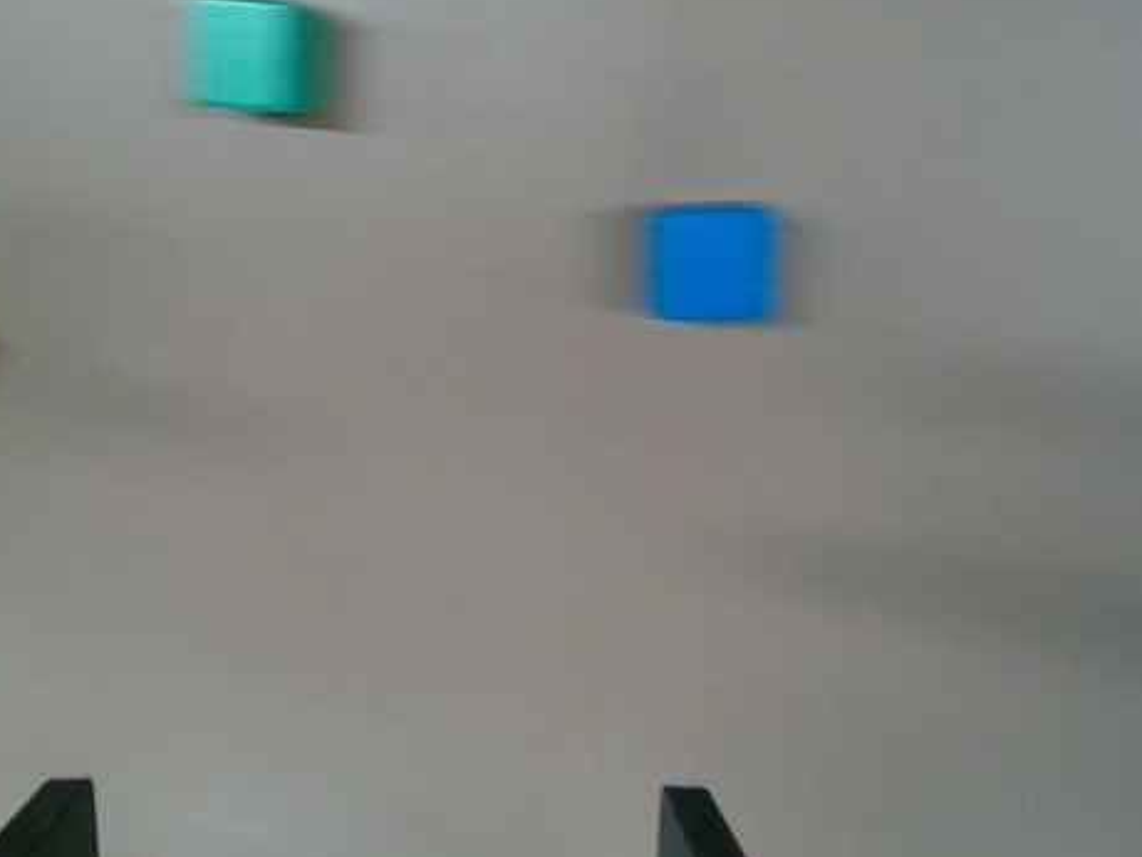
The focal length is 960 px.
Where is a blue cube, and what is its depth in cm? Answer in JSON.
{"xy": [712, 261], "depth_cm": 42.1}
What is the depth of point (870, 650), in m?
0.515
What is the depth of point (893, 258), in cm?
45.0
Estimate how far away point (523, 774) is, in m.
0.599
